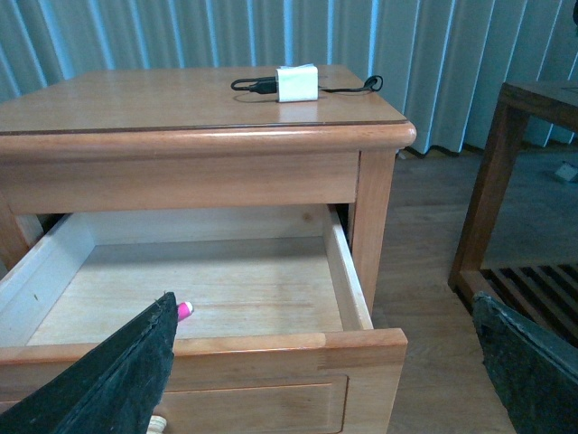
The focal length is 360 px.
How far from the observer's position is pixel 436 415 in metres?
0.608

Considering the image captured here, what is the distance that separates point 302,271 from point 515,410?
388 mm

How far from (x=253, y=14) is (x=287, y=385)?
1.394m

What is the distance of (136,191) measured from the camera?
0.375 meters

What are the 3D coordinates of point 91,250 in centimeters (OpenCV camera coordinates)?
(-28.5, 4.1, 51.3)

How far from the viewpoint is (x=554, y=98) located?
556 mm

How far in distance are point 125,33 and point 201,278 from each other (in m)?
1.187

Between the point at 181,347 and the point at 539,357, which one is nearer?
the point at 539,357

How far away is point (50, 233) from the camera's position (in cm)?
41.5

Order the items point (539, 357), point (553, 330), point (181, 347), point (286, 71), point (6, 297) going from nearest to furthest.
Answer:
1. point (539, 357)
2. point (181, 347)
3. point (6, 297)
4. point (286, 71)
5. point (553, 330)

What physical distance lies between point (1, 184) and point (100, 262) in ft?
0.536

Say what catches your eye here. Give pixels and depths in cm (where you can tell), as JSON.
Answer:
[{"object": "charger block", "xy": [298, 84], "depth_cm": 42.4}, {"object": "pink marker", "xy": [183, 311]}, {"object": "drawer", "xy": [270, 344], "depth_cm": 24.1}, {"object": "dark wooden rack", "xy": [492, 181], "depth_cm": 73.0}]

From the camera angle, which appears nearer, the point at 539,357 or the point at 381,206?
the point at 539,357

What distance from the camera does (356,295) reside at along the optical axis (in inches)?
12.95

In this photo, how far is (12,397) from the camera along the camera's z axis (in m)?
0.252

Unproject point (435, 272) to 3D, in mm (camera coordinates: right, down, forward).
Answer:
(376, 132, 923)

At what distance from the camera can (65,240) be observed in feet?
1.445

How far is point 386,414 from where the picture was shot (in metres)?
0.282
